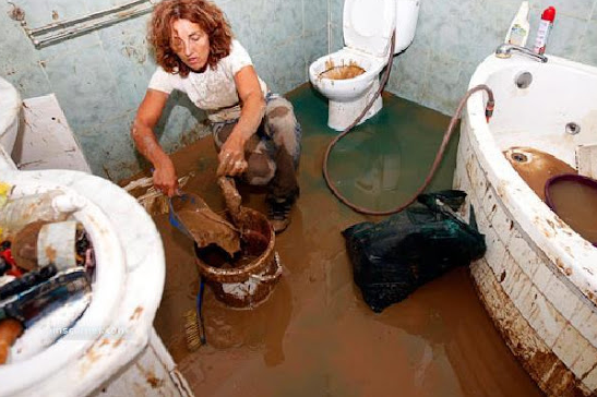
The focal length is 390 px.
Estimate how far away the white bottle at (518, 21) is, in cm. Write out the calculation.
Endpoints: (525, 0), (514, 45)
Real size ≈ 22.4 cm
Size in pixels = √((525 - 514)² + (45 - 0)²) = 46 px
Distance from the camera = focal length × real size / size in pixels = 390 × 22.4 / 46 = 189.9 cm
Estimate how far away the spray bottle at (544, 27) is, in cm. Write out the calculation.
Endpoints: (551, 5), (537, 54)
Real size ≈ 23.7 cm
Size in pixels = √((551 - 537)² + (54 - 5)²) = 51 px
Distance from the camera = focal length × real size / size in pixels = 390 × 23.7 / 51 = 181.2 cm
